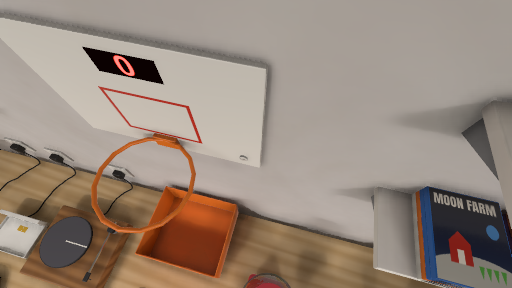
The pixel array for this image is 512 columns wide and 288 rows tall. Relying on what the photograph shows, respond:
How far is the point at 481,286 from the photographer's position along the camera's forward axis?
1.317ft

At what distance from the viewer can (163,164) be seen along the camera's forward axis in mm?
801

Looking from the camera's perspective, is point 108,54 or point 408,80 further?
point 108,54

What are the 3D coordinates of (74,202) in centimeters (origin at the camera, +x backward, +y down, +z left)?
(-106.8, 25.8, 80.2)

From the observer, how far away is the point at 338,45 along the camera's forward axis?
27.6cm

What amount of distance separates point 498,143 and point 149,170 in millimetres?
926

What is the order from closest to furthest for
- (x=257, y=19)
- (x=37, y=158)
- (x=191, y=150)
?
(x=257, y=19) → (x=191, y=150) → (x=37, y=158)

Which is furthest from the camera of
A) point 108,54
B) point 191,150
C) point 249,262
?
point 249,262

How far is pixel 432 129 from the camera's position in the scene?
35.2cm

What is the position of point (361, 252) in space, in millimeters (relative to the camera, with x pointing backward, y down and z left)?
(-983, 441, -429)

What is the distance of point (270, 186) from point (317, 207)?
0.181 metres

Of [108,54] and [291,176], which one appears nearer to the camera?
[108,54]

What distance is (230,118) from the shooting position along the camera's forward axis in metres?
0.438

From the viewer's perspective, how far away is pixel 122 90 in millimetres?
450

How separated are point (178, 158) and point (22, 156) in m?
1.014

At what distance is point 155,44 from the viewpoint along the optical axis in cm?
33.7

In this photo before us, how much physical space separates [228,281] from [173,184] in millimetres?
434

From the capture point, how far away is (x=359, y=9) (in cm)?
23.7

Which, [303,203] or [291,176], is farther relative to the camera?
[303,203]

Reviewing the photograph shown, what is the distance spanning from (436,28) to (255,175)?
51.8cm

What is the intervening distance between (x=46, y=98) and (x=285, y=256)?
92.9 centimetres

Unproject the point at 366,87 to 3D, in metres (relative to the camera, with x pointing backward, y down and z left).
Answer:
(-0.317, -0.074, -0.145)

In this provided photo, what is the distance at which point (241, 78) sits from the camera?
343mm
